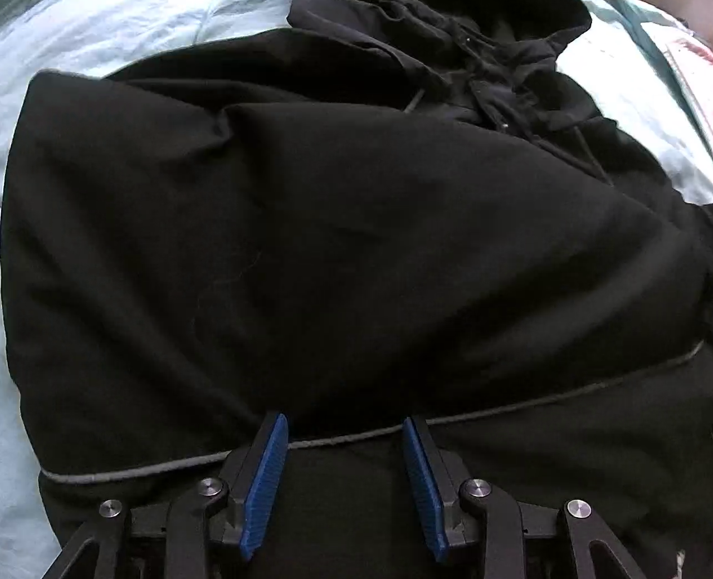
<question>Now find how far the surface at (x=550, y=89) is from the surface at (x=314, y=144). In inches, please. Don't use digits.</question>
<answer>seven inches</answer>
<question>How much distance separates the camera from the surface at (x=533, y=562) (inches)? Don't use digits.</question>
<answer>two inches</answer>
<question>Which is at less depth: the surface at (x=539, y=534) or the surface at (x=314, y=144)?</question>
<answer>the surface at (x=539, y=534)</answer>
